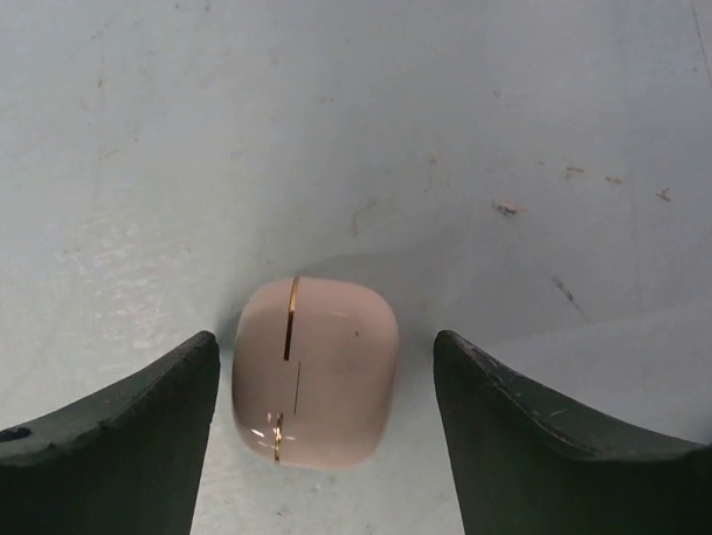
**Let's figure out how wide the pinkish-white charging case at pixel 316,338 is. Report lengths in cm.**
4.2

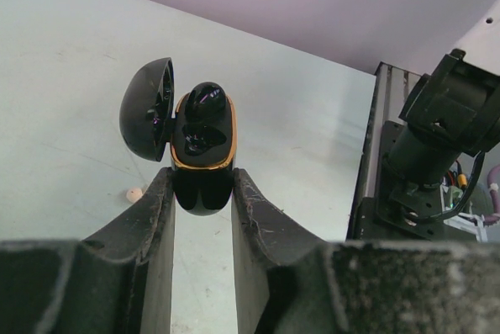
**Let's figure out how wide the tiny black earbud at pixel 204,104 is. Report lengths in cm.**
1.4

